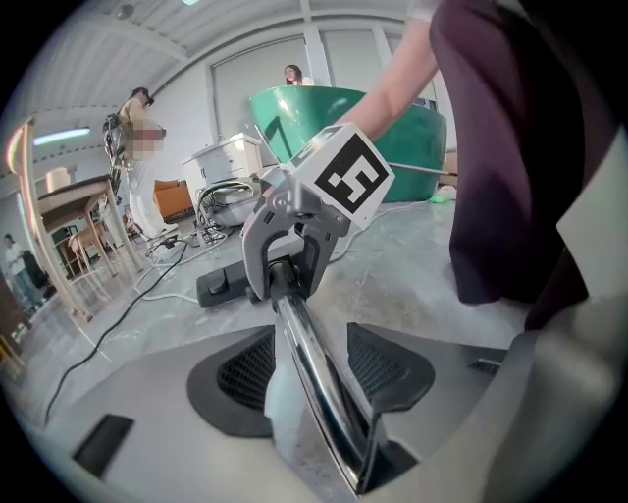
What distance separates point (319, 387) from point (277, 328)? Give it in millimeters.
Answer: It's about 118 millimeters.
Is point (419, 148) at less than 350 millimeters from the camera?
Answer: no
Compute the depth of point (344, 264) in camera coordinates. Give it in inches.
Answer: It's roughly 11.7 inches from the lens.
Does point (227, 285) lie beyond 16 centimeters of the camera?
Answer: yes
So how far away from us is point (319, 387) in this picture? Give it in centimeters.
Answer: Looks like 7.7 centimeters.
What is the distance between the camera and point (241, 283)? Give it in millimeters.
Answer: Somewhere near 221 millimeters.
